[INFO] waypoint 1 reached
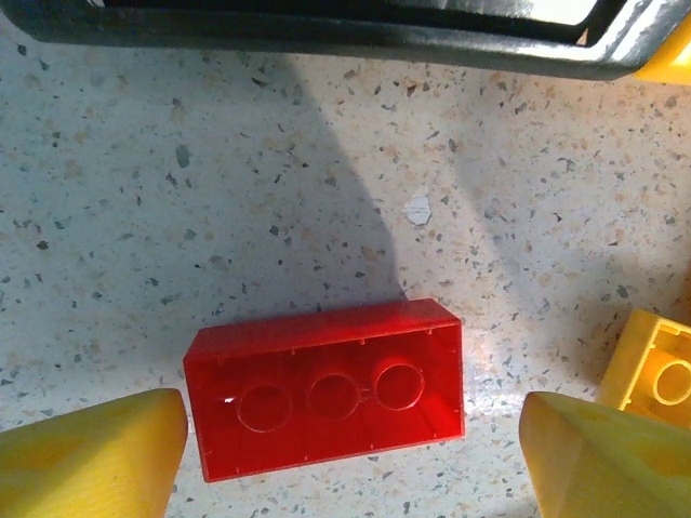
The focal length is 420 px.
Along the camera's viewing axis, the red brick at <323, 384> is 10.0 cm out.
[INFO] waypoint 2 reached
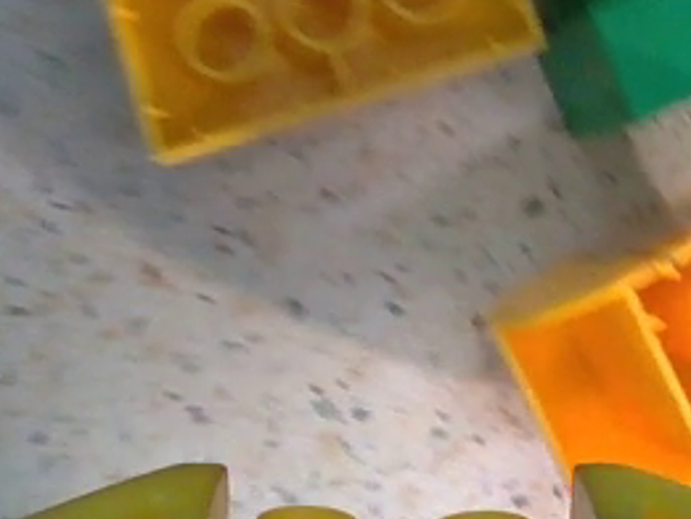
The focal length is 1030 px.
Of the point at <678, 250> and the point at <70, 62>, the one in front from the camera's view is the point at <678, 250>.
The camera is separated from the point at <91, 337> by 17.8 cm.
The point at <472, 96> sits 18.4 cm from the camera.
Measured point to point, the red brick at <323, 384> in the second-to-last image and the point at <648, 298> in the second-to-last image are 10.9 cm apart.
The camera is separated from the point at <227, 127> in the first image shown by 10.6 cm.
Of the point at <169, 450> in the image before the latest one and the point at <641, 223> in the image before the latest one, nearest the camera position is the point at <169, 450> in the image before the latest one.
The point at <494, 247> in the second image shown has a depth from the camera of 18.5 cm.
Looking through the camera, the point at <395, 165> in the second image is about 18.3 cm away.
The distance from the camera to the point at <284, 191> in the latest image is 18.1 cm.
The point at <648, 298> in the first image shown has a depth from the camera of 13.4 cm.
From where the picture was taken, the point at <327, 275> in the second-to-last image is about 11.7 cm away.
